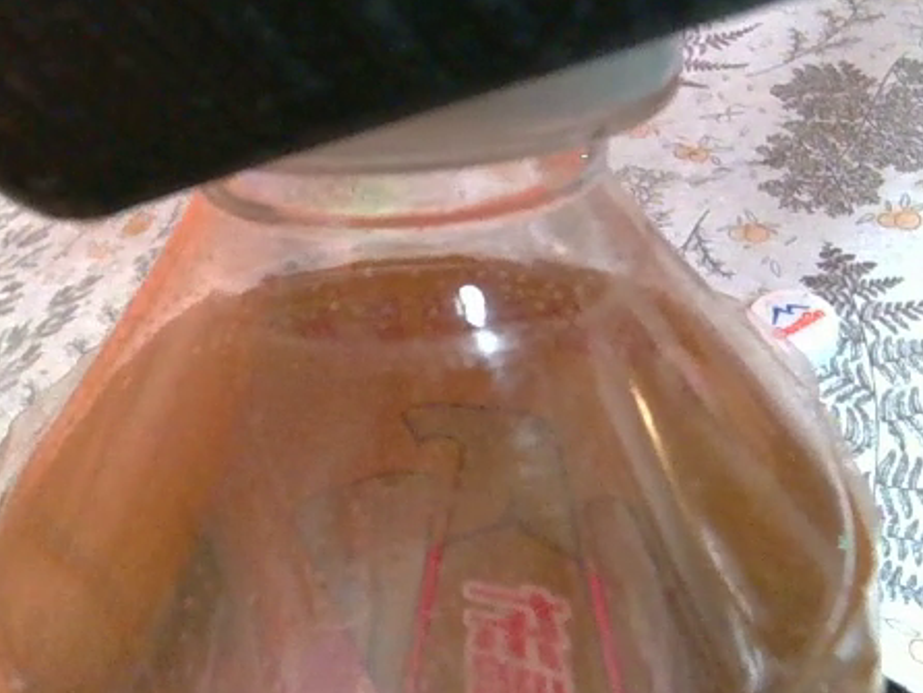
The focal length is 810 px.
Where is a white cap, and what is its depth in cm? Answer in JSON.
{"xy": [793, 317], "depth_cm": 29.9}
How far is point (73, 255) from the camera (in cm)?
45.7
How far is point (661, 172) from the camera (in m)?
0.392
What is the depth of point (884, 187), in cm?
35.1
